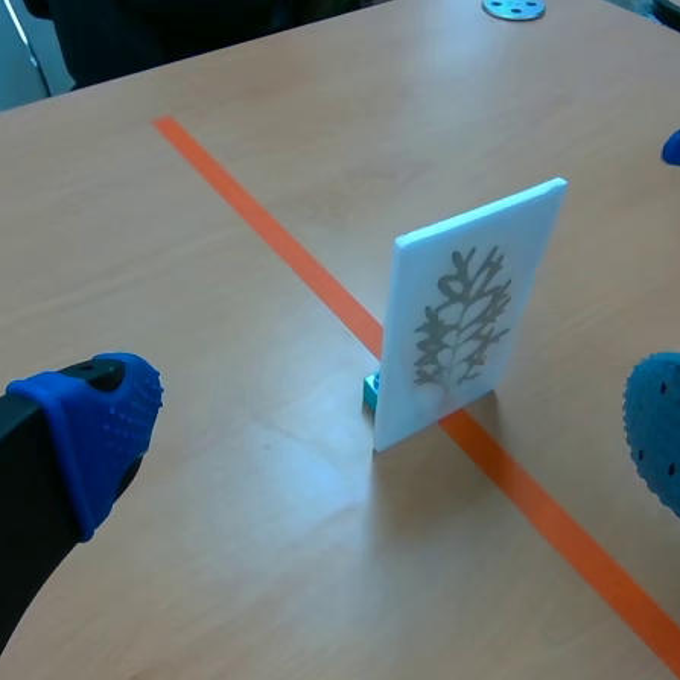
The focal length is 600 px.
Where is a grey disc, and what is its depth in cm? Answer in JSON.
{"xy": [514, 6], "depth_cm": 73.0}
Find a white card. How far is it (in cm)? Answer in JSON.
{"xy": [464, 271], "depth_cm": 26.4}
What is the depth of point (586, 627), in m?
0.282
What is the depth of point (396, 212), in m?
0.474
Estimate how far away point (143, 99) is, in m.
0.569
